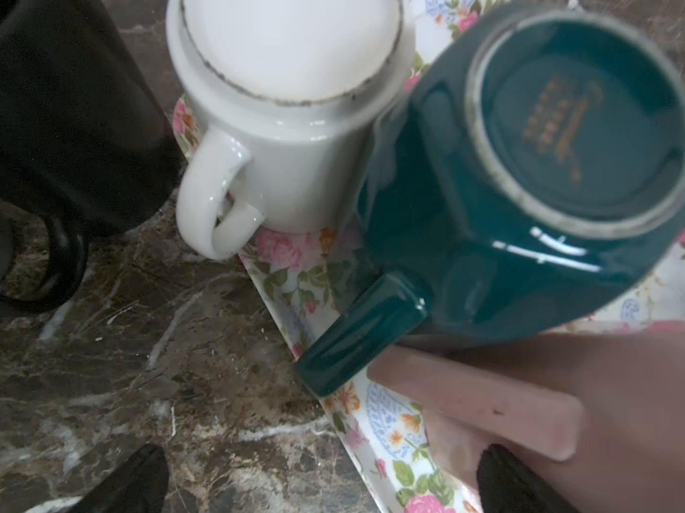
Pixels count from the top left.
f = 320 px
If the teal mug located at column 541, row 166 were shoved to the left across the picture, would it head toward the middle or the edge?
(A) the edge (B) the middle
B
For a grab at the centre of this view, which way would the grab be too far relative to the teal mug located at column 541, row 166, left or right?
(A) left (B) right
A
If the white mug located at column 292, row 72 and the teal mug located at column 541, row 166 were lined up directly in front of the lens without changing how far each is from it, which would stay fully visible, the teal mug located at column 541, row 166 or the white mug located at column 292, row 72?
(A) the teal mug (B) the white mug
A
